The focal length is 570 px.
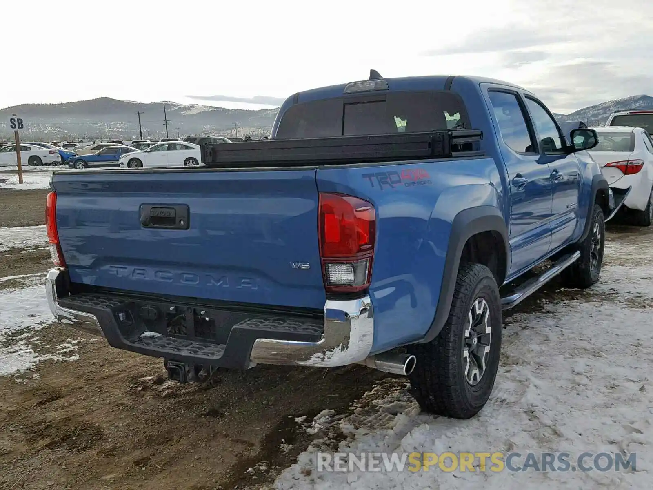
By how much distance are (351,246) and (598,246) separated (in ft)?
15.4

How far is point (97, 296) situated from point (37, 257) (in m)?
5.78

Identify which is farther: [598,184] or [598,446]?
[598,184]

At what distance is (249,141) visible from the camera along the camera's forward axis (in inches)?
152

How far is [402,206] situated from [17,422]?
274cm

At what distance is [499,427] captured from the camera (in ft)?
10.6

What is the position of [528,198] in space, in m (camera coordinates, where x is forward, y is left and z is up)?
(4.18, -1.47, 0.34)

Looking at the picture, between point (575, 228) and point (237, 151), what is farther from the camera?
point (575, 228)

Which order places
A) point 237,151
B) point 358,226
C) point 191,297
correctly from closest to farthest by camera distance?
point 358,226, point 191,297, point 237,151

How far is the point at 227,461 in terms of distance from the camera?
9.91 ft

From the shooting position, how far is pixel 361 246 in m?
2.49

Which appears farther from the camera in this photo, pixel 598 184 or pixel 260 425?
pixel 598 184

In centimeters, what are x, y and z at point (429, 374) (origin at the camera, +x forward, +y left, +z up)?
(312, -56, -70)

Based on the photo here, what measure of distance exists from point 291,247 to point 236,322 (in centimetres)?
53

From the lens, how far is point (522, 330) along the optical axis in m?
4.87

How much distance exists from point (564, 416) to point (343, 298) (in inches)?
67.8

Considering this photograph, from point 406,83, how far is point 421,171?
153 cm

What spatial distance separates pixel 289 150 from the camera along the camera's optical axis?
3.58 meters

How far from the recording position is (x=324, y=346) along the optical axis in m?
2.51

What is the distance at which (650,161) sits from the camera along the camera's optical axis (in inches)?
378

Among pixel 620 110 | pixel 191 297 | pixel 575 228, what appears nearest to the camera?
pixel 191 297

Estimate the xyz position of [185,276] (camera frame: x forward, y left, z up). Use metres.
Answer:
(2.93, 0.72, -0.16)

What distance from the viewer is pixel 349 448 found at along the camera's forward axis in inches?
121
